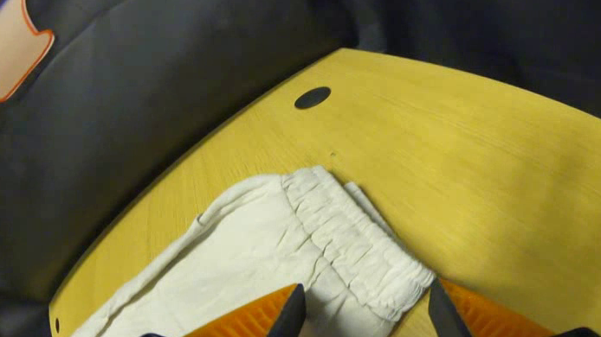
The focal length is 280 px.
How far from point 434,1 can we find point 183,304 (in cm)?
73.0

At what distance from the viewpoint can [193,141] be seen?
47.2 centimetres

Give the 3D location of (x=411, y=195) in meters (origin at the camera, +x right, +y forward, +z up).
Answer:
(0.081, 0.189, -0.023)

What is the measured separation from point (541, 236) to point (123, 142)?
534 millimetres

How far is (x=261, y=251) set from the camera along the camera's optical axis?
0.19 m

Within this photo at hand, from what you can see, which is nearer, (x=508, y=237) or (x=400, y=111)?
(x=508, y=237)

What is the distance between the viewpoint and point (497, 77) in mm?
439

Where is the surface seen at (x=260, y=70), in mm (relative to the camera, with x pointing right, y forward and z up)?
(-79, 471, 199)

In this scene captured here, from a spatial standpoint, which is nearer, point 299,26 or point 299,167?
point 299,167

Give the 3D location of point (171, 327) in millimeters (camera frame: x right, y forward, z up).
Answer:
(-117, 177, -144)

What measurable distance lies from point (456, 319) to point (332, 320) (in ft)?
0.24

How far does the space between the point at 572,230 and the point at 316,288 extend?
167mm

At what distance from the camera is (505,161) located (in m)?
0.17

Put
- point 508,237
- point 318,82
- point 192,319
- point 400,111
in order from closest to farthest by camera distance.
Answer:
1. point 508,237
2. point 192,319
3. point 400,111
4. point 318,82

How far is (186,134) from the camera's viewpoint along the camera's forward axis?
45.8 cm

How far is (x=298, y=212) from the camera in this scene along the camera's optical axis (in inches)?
7.68

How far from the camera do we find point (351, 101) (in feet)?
1.10

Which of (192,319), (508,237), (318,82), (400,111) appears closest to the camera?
(508,237)

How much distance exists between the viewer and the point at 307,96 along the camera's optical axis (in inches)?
15.73

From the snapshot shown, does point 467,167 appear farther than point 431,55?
No

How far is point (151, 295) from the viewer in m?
0.21

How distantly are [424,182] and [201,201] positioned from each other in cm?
24.7

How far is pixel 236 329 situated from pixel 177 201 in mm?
287
